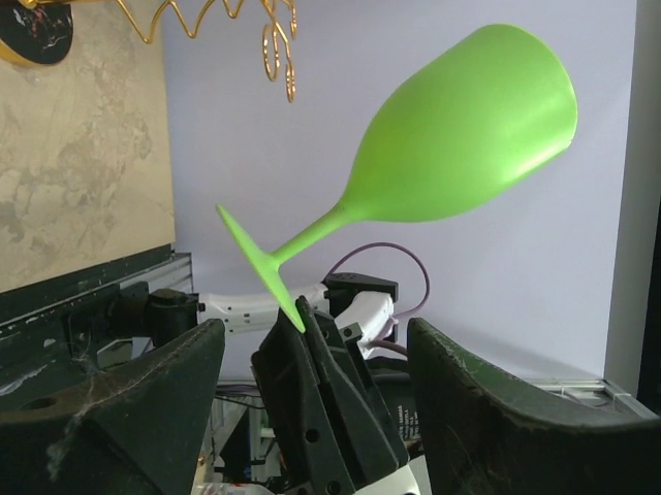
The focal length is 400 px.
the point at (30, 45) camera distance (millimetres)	445
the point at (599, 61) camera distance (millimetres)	771
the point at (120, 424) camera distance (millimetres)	68
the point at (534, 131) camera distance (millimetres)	182
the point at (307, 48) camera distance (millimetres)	811
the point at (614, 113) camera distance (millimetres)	782
